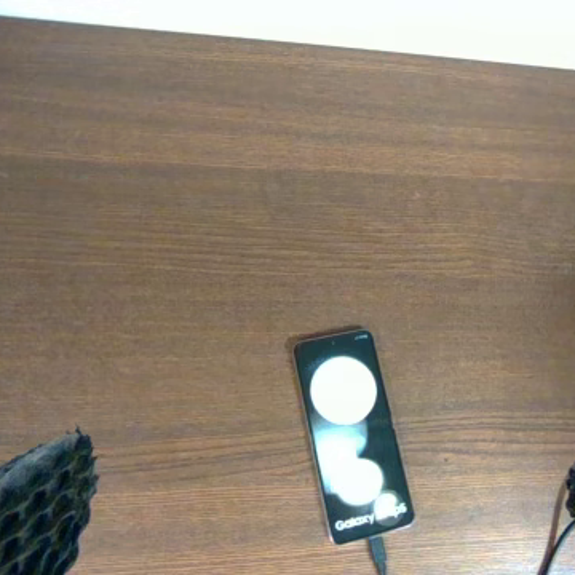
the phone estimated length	16.6 centimeters.
